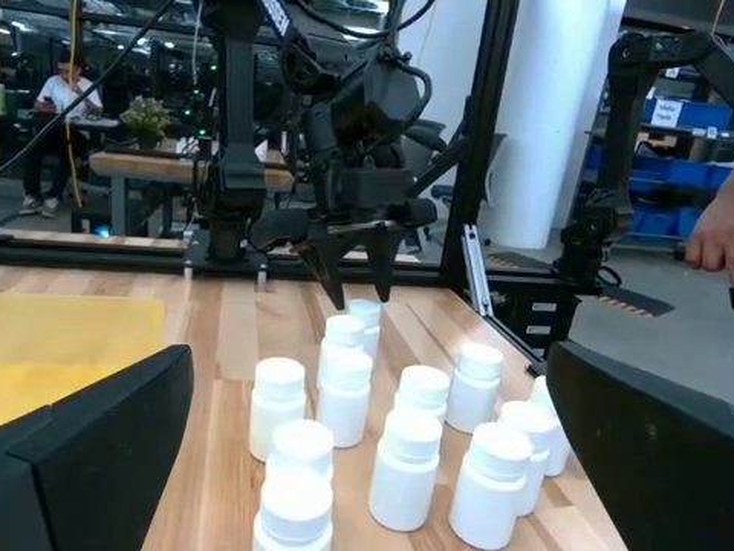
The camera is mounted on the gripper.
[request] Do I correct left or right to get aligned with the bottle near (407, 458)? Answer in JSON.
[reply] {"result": "right"}
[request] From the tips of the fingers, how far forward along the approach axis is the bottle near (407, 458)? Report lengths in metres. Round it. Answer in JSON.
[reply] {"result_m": 0.15}
